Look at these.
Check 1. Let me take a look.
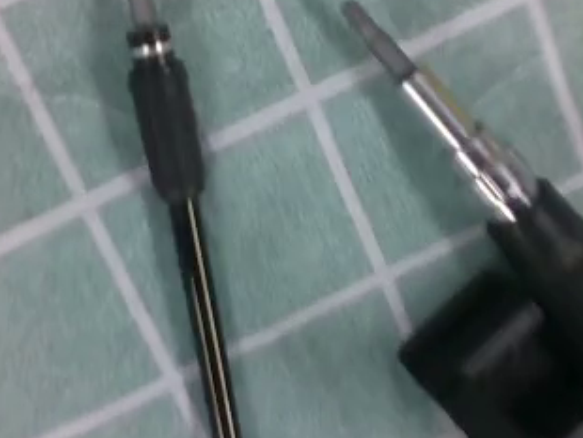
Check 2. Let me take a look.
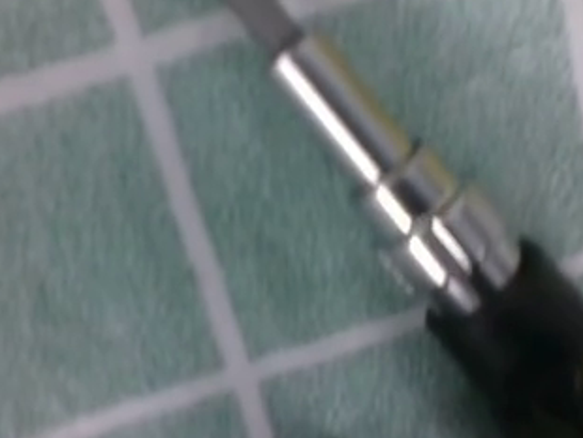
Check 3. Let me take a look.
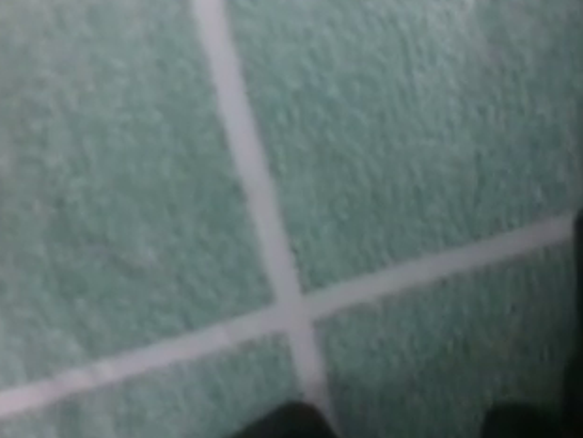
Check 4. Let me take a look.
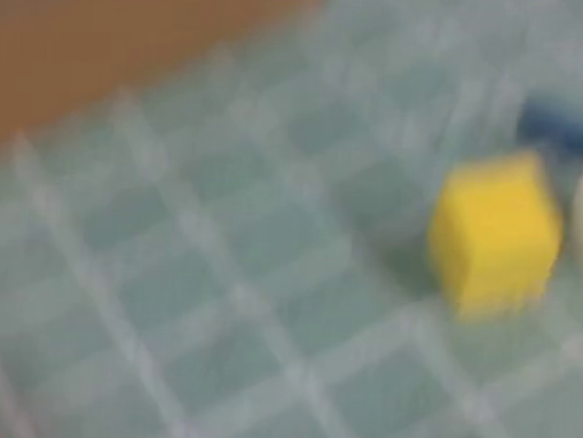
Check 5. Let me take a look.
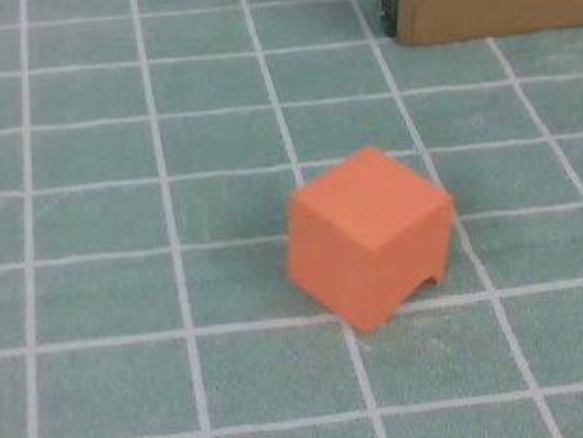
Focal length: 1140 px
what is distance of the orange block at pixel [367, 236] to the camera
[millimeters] Somewhere near 331 millimeters.
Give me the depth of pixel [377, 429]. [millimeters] Roughly 320 millimeters.
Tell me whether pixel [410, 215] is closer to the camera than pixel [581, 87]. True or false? true
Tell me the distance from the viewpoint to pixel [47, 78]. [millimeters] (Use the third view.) 103 millimeters from the camera.
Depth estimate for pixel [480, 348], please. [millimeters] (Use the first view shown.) Maybe 226 millimeters.
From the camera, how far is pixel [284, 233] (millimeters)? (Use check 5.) Its depth is about 387 millimeters.
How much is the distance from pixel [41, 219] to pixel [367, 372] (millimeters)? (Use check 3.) Estimated: 36 millimeters.
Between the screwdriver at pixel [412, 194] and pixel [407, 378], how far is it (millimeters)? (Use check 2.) roughly 25 millimeters
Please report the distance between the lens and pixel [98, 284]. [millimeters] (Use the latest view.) Close to 367 millimeters.
